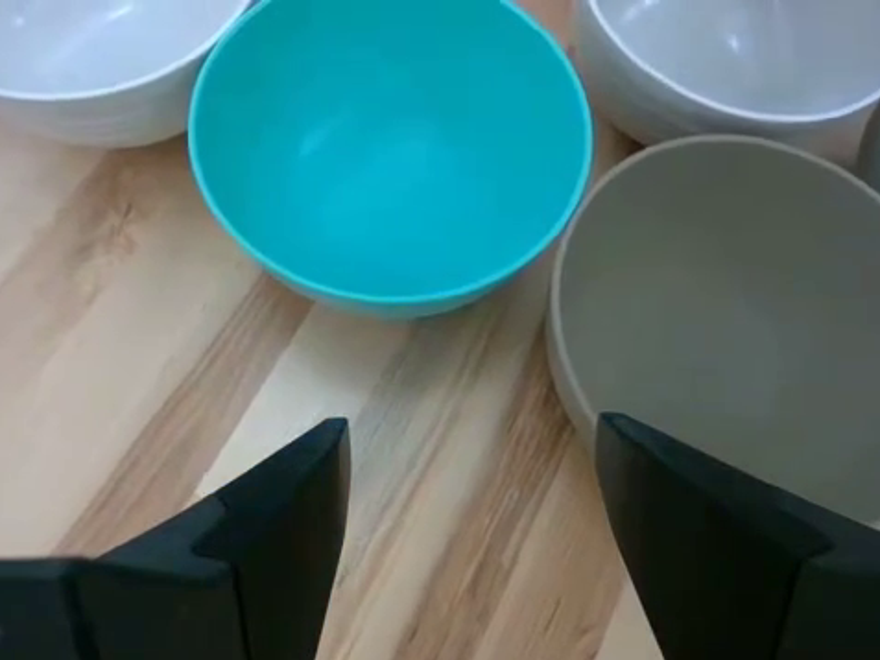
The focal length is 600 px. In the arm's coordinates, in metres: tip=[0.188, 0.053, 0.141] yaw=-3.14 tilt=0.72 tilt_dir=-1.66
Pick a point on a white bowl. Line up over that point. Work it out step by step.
White bowl: pixel (80, 67)
Spot straight below the gripper: (410, 514)
Offset right in the picture ≈ -0.166 m
Offset up in the picture ≈ 0.208 m
Picture right, in the arm's axes = (cos(yaw), sin(yaw)) = (cos(-3.14), sin(-3.14)) = (-1.000, -0.002)
Picture up, in the arm's axes = (-sin(yaw), cos(yaw)) = (0.002, -1.000)
Move = offset right * picture right + offset up * picture up = -0.166 * (-1.000, -0.002) + 0.208 * (0.002, -1.000) = (0.166, -0.208) m
New position = tip + move = (0.188, 0.053) + (0.166, -0.208) = (0.354, -0.155) m
Distance to move = sqrt(0.166^2 + (-0.208)^2) = 0.266 m
Already lined up (within 0.02 m)? 0.266 >= 0.02, so no
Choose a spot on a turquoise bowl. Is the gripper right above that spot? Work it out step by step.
Turquoise bowl: pixel (392, 129)
Spot straight below the gripper: (410, 514)
Offset right in the picture ≈ -0.012 m
Offset up in the picture ≈ 0.175 m
Picture right, in the arm's axes = (cos(yaw), sin(yaw)) = (cos(-3.14), sin(-3.14)) = (-1.000, -0.002)
Picture up, in the arm's axes = (-sin(yaw), cos(yaw)) = (0.002, -1.000)
Move = offset right * picture right + offset up * picture up = -0.012 * (-1.000, -0.002) + 0.175 * (0.002, -1.000) = (0.012, -0.175) m
New position = tip + move = (0.188, 0.053) + (0.012, -0.175) = (0.200, -0.122) m
Distance to move = sqrt(0.012^2 + (-0.175)^2) = 0.175 m
Lined up (within 0.02 m)? 0.175 >= 0.02, so no
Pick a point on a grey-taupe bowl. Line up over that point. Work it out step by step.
Grey-taupe bowl: pixel (761, 321)
Spot straight below the gripper: (410, 514)
Offset right in the picture ≈ 0.151 m
Offset up in the picture ≈ 0.079 m
Picture right, in the arm's axes = (cos(yaw), sin(yaw)) = (cos(-3.14), sin(-3.14)) = (-1.000, -0.002)
Picture up, in the arm's axes = (-sin(yaw), cos(yaw)) = (0.002, -1.000)
Move = offset right * picture right + offset up * picture up = 0.151 * (-1.000, -0.002) + 0.079 * (0.002, -1.000) = (-0.151, -0.079) m
New position = tip + move = (0.188, 0.053) + (-0.151, -0.079) = (0.037, -0.026) m
Distance to move = sqrt((-0.151)^2 + (-0.079)^2) = 0.170 m
Already lined up (within 0.02 m)? 0.170 >= 0.02, so no
